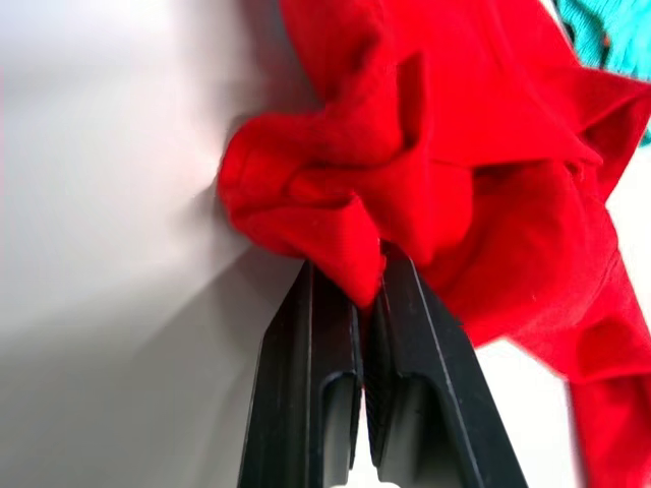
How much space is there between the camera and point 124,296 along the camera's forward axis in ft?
0.25

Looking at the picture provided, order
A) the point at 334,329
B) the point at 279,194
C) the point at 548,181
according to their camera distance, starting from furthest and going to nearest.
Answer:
the point at 548,181 > the point at 279,194 > the point at 334,329

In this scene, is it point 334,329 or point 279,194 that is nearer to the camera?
point 334,329

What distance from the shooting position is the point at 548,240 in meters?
0.10

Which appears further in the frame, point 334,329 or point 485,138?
point 485,138

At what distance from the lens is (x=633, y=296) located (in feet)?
0.63

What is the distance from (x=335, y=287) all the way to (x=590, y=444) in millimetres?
193

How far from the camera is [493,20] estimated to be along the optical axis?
15.6 centimetres

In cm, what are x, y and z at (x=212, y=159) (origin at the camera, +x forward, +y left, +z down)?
(8.8, 2.5, -1.8)

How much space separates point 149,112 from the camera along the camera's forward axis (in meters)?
0.08

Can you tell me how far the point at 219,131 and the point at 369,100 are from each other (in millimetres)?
35

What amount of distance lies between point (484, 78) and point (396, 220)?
0.09m

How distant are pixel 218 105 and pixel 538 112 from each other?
0.11m

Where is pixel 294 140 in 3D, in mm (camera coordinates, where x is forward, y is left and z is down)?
(84, 7, -21)

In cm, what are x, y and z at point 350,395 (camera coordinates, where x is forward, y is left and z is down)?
(5.9, -0.4, 2.3)

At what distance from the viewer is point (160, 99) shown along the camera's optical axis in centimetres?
8.4

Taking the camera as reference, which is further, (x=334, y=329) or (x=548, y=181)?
(x=548, y=181)

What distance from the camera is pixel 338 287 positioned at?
2.60 inches

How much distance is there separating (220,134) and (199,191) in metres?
0.01

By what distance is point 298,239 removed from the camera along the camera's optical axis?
2.78 inches

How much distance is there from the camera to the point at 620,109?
0.18 meters

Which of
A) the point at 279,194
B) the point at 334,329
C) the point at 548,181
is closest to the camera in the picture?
the point at 334,329
